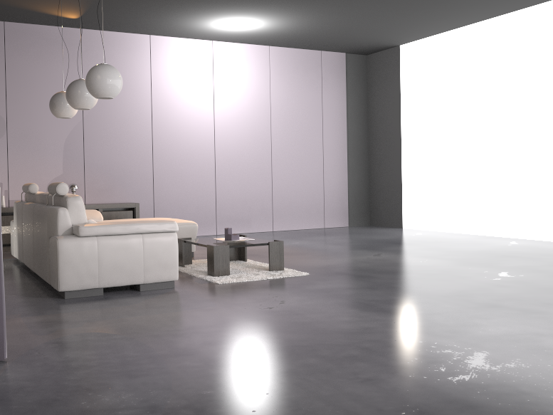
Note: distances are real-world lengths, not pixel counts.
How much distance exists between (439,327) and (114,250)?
2.44 m

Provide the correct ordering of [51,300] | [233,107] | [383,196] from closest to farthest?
[51,300]
[233,107]
[383,196]

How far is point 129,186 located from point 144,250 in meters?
4.41

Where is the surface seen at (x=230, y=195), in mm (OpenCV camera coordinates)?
(-714, -191, 9847)

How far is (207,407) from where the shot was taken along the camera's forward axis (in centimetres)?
237

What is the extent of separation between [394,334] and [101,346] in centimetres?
155

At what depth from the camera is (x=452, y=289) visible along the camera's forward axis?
4774 millimetres

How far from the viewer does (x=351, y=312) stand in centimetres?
402

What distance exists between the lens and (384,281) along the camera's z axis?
5173 millimetres

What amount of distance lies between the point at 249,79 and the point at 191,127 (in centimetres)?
128

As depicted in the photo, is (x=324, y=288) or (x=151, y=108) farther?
(x=151, y=108)

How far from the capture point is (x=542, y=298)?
437cm

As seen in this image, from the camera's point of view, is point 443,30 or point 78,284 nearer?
point 78,284

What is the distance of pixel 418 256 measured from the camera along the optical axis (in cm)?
674

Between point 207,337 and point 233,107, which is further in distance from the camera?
point 233,107

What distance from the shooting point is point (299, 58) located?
1039 centimetres

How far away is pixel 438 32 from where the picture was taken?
9.46 meters

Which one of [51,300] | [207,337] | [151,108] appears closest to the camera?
[207,337]

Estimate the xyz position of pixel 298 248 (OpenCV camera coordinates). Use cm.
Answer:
(27, 50, 776)

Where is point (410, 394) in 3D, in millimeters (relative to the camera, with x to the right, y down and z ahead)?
(519, 727, 2490)

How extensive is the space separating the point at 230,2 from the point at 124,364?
563cm

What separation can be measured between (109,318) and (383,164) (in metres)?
7.61

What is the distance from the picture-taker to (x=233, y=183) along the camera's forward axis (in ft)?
32.4
